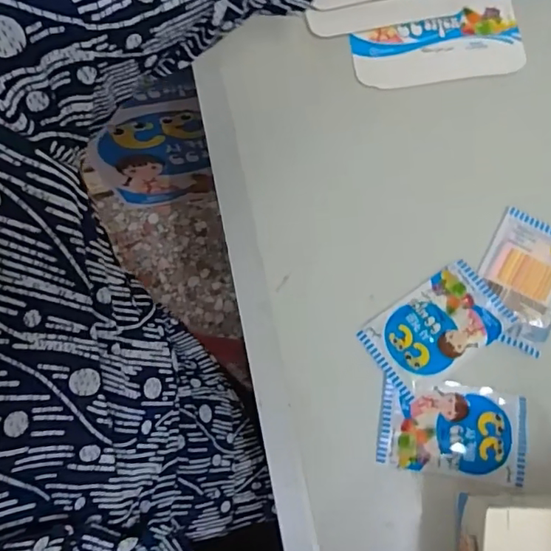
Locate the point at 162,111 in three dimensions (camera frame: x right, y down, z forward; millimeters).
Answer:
(-170, -247, 797)

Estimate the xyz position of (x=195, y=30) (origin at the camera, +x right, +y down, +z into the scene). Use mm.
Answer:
(-47, -143, 309)

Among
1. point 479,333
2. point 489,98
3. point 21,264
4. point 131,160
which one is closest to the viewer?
point 21,264

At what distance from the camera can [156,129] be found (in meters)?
0.845

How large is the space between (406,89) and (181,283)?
0.717 metres

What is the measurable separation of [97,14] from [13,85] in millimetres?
55

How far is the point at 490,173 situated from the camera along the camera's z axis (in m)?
0.443

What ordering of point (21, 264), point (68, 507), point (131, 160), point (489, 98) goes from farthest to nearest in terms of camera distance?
point (131, 160) → point (489, 98) → point (68, 507) → point (21, 264)

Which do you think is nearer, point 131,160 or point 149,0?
point 149,0

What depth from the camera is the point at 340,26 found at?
1.533ft

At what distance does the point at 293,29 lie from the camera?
18.41 inches

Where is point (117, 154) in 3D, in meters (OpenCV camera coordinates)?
(-0.269, -0.206, 0.902)

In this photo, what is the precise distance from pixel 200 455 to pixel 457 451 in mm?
200

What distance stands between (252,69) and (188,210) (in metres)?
0.682

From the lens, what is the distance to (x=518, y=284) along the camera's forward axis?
40.8 centimetres

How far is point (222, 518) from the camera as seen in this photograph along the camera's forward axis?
1.494 feet

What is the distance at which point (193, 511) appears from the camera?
42.2 centimetres

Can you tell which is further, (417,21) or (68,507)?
(417,21)

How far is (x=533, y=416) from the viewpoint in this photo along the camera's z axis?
0.388 meters

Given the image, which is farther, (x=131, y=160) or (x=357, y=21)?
(x=131, y=160)

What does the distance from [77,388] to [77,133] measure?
5.16 inches

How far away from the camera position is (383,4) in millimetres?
471

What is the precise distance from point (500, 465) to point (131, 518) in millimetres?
255
